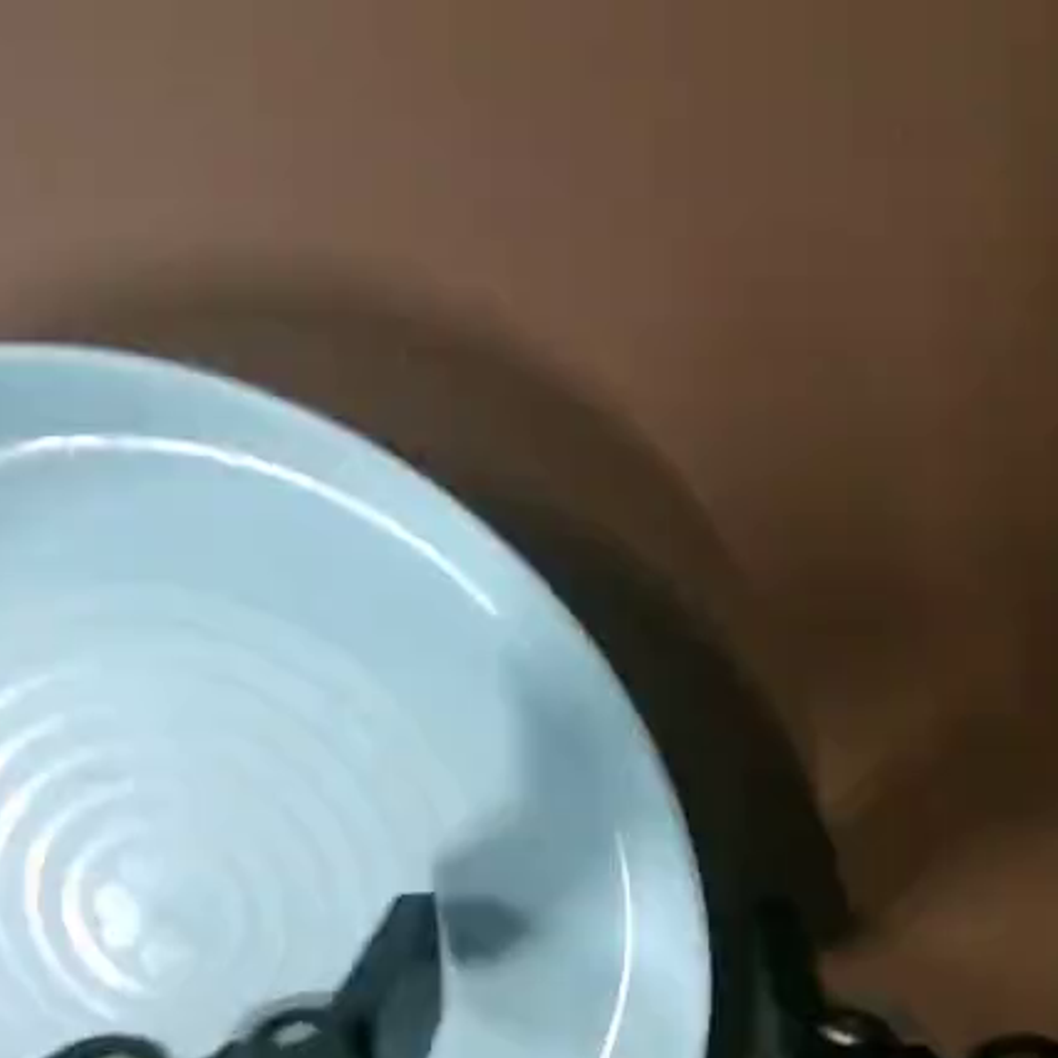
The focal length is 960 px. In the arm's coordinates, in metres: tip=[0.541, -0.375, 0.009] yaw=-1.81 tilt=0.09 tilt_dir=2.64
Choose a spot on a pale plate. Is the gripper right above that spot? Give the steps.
Pale plate: at (211, 687)
Going straight down, the gripper lands at: (601, 921)
Offset right in the image ≈ -0.062 m
Offset up in the image ≈ 0.040 m
Image right, in the arm's axes = (cos(yaw), sin(yaw)) = (cos(-1.81), sin(-1.81)) = (-0.237, -0.972)
Image up, in the arm's axes = (-sin(yaw), cos(yaw)) = (0.972, -0.237)
Move = offset right · image right + offset up · image up = -0.062 · (-0.237, -0.972) + 0.040 · (0.972, -0.237) = (0.054, 0.051) m
Target = tip + move = (0.541, -0.375) + (0.054, 0.051) = (0.595, -0.324) m
Length of the move = √(0.054² + 0.051²) = 0.074 m
Lined up (within 0.02 m)? 0.074 ≥ 0.02, so no
